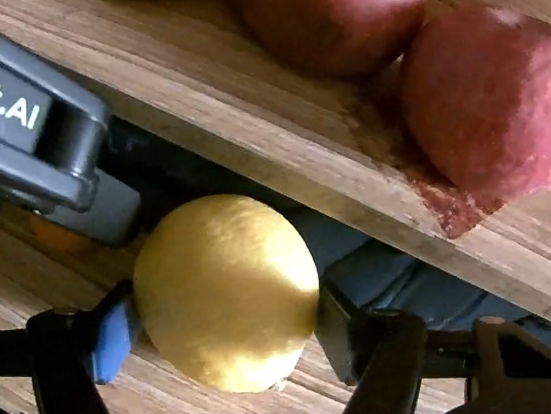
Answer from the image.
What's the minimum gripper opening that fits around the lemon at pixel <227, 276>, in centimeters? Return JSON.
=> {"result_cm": 5.0}
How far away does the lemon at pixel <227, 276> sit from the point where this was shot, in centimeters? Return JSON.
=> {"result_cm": 11.6}
